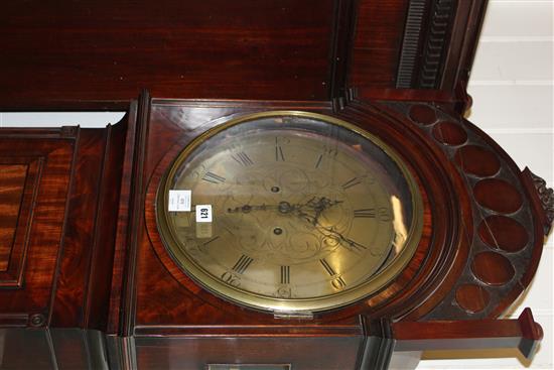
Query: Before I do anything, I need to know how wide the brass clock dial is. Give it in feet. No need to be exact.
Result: roughly 1 foot
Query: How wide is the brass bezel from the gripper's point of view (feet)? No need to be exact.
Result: 1 foot or so.
